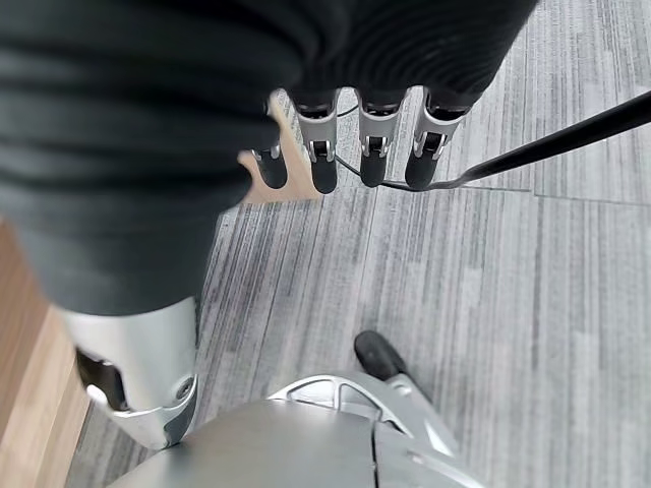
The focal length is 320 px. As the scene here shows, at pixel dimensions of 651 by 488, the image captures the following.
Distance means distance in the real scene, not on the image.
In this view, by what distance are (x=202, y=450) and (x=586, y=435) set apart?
2.330 feet

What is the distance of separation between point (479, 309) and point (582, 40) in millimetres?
698

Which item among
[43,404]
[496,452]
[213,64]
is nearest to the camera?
[213,64]

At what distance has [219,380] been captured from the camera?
67.2 cm

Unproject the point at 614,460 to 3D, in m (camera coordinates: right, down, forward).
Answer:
(0.510, 0.335, 0.523)

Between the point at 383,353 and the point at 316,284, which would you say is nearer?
the point at 383,353

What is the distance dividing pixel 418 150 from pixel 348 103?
0.73 meters

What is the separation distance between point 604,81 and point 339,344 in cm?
82.6

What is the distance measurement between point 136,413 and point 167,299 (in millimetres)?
33

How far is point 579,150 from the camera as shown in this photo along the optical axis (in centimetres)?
68.8

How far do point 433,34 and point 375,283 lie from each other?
0.63m

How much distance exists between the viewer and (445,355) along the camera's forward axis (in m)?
0.61

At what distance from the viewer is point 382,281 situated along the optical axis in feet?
2.21

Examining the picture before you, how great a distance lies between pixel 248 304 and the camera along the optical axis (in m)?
0.71

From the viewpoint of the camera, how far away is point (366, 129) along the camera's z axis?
0.491 ft

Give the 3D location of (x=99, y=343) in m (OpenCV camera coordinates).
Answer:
(-0.043, 0.017, 0.066)

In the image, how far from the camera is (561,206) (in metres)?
0.66

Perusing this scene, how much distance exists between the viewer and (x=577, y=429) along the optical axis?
546mm

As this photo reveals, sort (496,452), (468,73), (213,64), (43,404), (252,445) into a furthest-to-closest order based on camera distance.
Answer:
1. (43,404)
2. (496,452)
3. (252,445)
4. (468,73)
5. (213,64)

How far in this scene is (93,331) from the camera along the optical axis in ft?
0.21

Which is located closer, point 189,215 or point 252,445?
point 189,215

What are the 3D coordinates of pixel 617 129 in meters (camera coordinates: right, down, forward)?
(0.093, -0.039, 0.096)

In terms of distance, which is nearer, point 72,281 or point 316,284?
point 72,281
